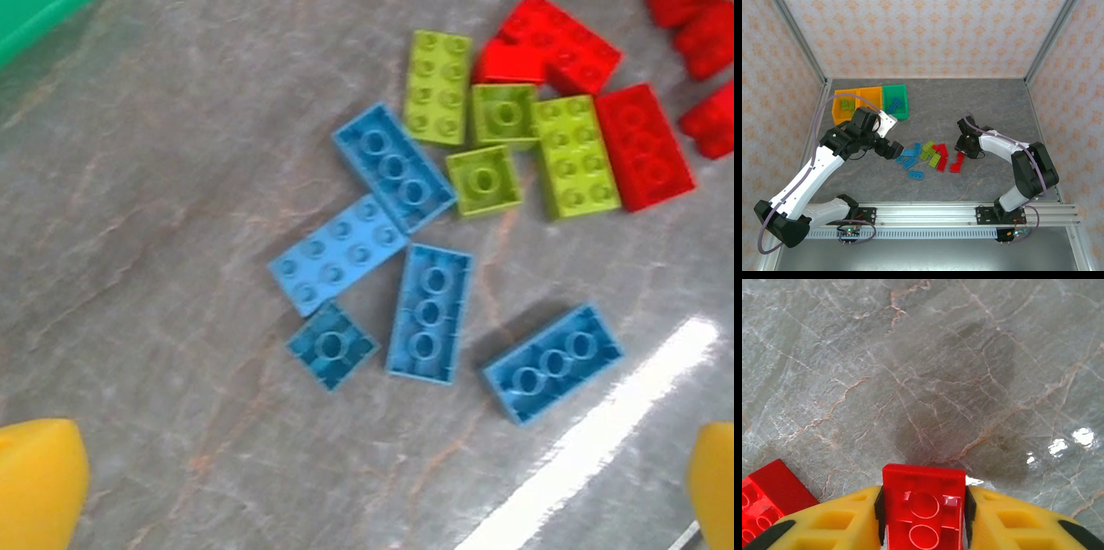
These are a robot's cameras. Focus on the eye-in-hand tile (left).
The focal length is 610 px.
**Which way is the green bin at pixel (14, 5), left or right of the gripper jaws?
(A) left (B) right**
A

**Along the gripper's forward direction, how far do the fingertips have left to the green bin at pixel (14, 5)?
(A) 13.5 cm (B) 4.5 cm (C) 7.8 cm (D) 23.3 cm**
D

